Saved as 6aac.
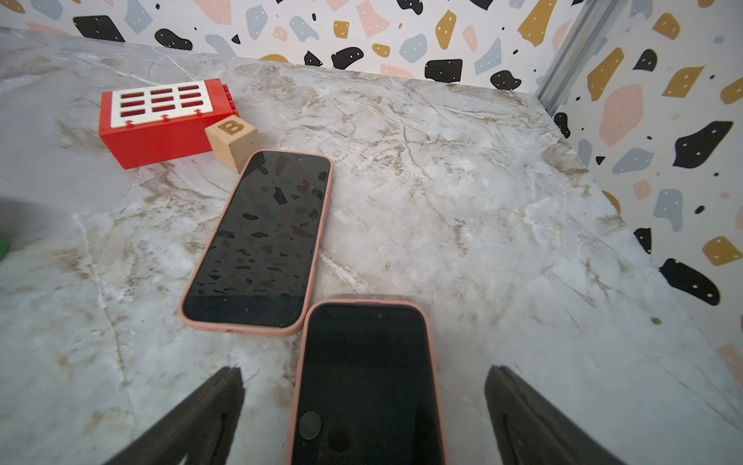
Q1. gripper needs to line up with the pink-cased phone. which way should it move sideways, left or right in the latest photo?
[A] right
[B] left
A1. [B] left

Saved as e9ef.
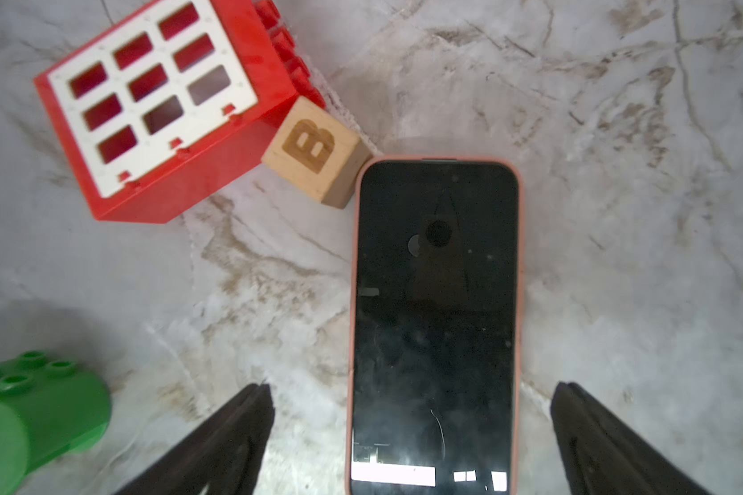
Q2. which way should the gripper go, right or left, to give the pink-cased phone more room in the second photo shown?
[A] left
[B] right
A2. [A] left

